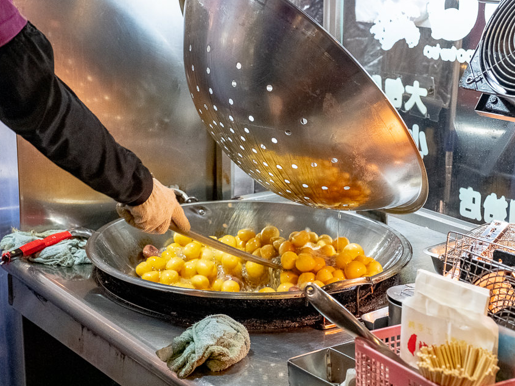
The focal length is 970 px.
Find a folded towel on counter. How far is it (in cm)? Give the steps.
Position in the image: (207, 346)
Edges: (162, 360), (248, 333)
Apparent size = √((248 − 162)² + (360 − 333)²) = 90 px
Actual size ≈ 14.4 cm
Depth = focal length × actual size ÷ apparent size = 970 × 14.4 ÷ 90 = 155.2 cm
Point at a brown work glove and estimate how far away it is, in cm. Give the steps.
Position in the image: (156, 212)
Edges: (117, 212), (183, 212)
Apparent size = 183 − 117 = 66 px
Actual size ≈ 12.4 cm
Depth = focal length × actual size ÷ apparent size = 970 × 12.4 ÷ 66 = 182.2 cm
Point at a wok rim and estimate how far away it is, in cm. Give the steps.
Position in the image: (251, 294)
Edges: (92, 263), (406, 263)
Apparent size = 406 − 92 = 314 px
Actual size ≈ 55.9 cm
Depth = focal length × actual size ÷ apparent size = 970 × 55.9 ÷ 314 = 172.7 cm
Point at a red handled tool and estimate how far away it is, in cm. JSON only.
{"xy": [43, 243], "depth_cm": 198.3}
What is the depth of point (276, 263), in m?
1.916
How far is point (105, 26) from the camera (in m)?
2.127
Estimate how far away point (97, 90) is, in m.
2.149
